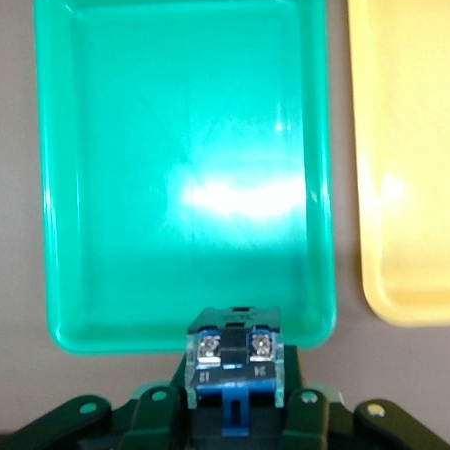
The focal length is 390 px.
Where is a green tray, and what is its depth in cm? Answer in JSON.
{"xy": [183, 106], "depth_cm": 35.8}
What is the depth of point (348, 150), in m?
0.35
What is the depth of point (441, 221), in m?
0.36
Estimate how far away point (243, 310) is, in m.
0.14
